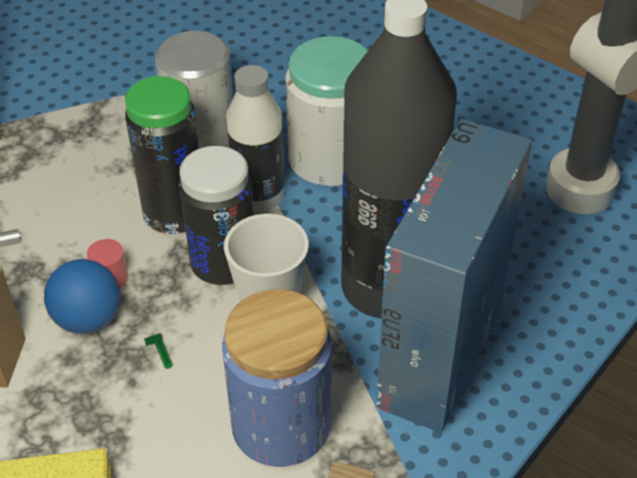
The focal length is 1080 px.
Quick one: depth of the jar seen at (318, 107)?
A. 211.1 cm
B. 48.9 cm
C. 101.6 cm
C. 101.6 cm
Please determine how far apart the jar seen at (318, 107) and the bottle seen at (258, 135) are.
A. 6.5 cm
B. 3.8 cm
A. 6.5 cm
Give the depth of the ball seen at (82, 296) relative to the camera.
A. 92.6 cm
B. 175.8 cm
A. 92.6 cm
